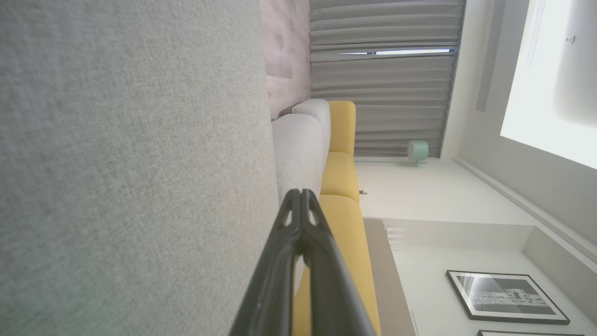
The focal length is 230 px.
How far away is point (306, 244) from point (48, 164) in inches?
4.40

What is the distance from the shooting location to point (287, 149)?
0.768 metres

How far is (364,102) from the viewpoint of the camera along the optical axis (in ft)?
11.308

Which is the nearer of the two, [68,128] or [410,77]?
[68,128]

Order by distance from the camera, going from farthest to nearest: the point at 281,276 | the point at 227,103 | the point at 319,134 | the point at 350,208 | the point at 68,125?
the point at 350,208 → the point at 319,134 → the point at 227,103 → the point at 68,125 → the point at 281,276

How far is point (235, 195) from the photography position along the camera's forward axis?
9.74 inches

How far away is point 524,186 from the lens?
7.241ft

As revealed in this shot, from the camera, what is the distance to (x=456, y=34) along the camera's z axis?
115.27 inches

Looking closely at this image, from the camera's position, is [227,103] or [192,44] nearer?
[192,44]

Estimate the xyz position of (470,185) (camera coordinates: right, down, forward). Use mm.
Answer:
(1986, 86, 2579)

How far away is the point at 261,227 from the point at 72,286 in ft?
0.775

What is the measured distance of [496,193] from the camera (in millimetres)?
2355

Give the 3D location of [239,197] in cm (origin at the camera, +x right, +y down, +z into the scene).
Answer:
(-6.6, 2.2, 25.7)

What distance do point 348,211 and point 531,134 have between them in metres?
2.190

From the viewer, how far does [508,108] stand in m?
2.419

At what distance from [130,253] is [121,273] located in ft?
0.036

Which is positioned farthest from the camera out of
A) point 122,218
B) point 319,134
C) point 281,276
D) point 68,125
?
point 319,134

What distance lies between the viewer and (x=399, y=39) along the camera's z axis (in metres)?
3.064

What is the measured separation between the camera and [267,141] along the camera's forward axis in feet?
1.216

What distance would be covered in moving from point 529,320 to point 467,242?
0.714 metres

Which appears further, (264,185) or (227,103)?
(264,185)

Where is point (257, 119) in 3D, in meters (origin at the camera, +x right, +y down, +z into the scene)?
(-0.057, -0.082, 0.316)

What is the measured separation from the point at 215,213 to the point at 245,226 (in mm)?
69
